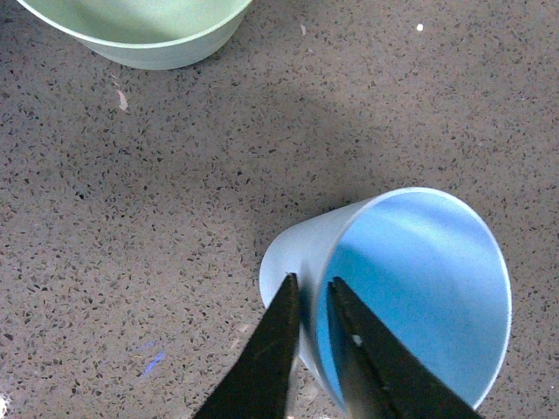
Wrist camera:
Query: Estimate how far the mint-green bowl at pixel column 141, row 30 lies from point column 506, row 301 in the physical scene. Answer in inches. A rough figure will do.
Result: 8
Query: How much is the distance from point column 172, row 105 to point column 536, row 150, in inches? A rough figure will do.
Result: 9
Query: Given the mint-green bowl at pixel column 141, row 30 and point column 506, row 301, return the one closer to the camera.
Result: point column 506, row 301
Query: In this picture, how far from the camera is point column 486, row 345, in inches? A rough figure will do.
Result: 4
